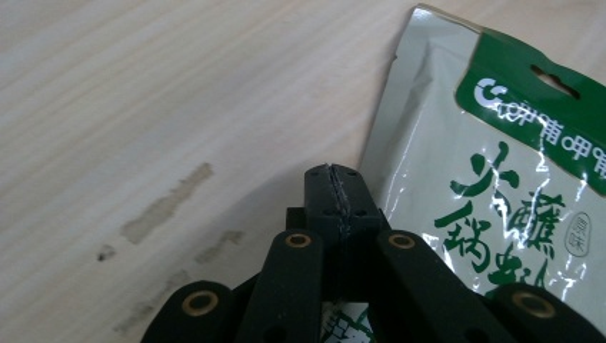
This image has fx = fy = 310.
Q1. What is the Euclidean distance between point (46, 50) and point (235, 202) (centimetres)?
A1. about 10.1 cm

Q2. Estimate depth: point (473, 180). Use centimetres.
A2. about 12.1 cm

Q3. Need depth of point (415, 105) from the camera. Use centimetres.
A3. about 12.3 cm

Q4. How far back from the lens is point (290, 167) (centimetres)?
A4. about 11.9 cm

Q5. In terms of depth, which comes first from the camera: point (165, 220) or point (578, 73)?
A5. point (165, 220)

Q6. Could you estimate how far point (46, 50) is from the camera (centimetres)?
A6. about 12.6 cm

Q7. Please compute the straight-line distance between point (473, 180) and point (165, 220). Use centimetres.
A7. about 11.8 cm

